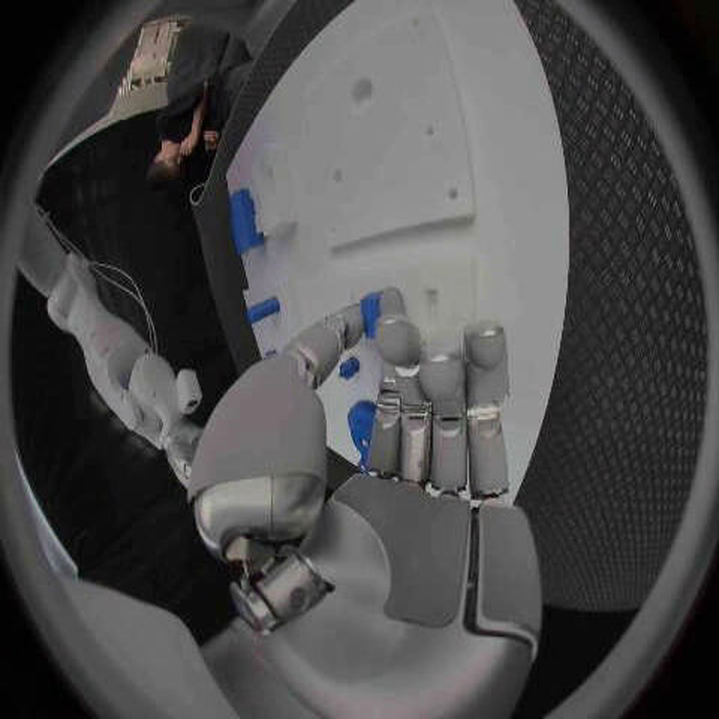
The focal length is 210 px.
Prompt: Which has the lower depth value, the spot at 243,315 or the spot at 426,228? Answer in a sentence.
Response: It looks like the spot at 426,228 is nearer.

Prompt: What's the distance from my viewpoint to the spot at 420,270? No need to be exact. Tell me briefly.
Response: 5in or so.

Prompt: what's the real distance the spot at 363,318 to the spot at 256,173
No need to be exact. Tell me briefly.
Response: Around 7in.

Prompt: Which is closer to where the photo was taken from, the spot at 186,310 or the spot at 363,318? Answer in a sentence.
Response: I'd say the spot at 363,318.

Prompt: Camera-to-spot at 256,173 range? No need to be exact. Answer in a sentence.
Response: I'd estimate 7in.

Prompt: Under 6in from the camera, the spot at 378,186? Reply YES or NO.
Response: YES

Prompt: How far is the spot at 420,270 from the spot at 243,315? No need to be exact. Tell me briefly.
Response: About 15in, straight-line.

